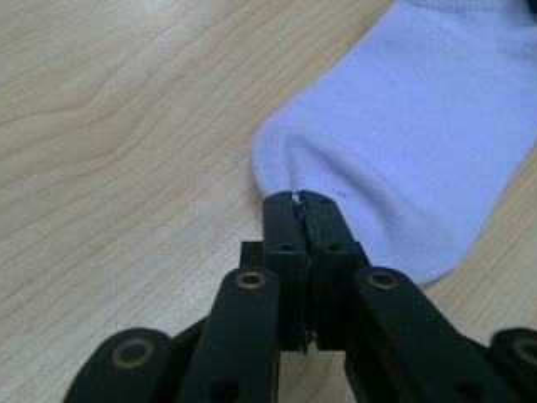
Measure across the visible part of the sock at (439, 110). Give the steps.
True size ≈ 7.7 cm
Endpoints: (358, 44), (512, 171)
Size in pixels = sqrt((512 - 358)^2 + (171 - 44)^2) = 200 px
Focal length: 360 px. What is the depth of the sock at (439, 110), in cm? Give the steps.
Distance = focal length * true size / size in pixels = 360 * 7.7 / 200 = 13.9 cm
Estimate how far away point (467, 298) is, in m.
0.115
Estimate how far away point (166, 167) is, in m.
0.128
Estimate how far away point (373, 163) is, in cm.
11.5
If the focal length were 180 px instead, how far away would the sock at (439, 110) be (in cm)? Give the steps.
Distance = focal length * true size / size in pixels = 180 * 7.7 / 200 = 6.9 cm
